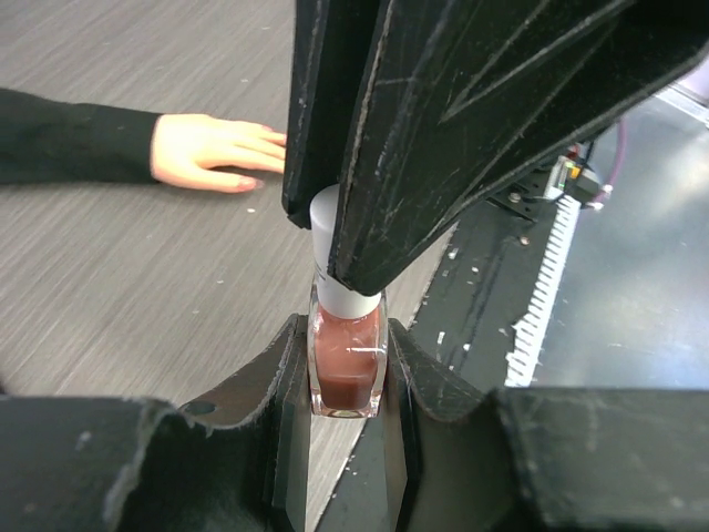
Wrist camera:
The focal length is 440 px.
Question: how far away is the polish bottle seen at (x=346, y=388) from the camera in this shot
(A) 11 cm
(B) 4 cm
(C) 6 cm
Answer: A

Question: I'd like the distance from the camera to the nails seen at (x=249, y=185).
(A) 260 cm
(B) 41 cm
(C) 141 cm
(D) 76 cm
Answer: B

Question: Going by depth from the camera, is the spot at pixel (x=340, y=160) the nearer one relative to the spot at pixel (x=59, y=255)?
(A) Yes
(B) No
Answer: A

